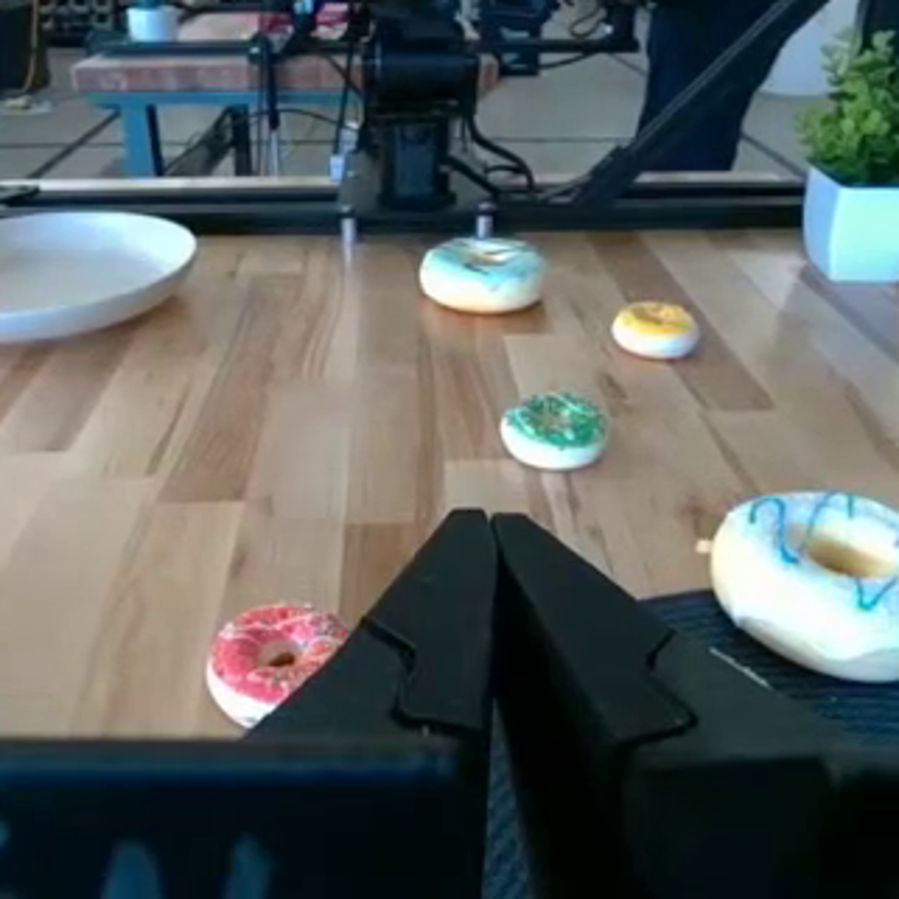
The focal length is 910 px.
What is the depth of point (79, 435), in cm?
44.6
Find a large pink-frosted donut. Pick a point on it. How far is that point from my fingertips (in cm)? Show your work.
Where the fingertips would meet: at (504, 561), depth ≈ 11.0 cm
Large pink-frosted donut: at (281, 642), depth ≈ 29.5 cm
Ahead = object depth - fingertip depth = 29.5 - 11.0 = 18.5 cm
Right of the fingertips ≈ -5.5 cm
Down from the fingertips ≈ 5.9 cm
Distance = √(ahead² + right² + down²) = √(18.5² + (-5.5)² + 5.9²) = 20.2 cm
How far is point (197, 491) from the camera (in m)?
0.40
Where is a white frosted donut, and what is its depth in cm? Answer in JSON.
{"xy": [841, 586], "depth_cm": 29.1}
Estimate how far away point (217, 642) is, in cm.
29.3
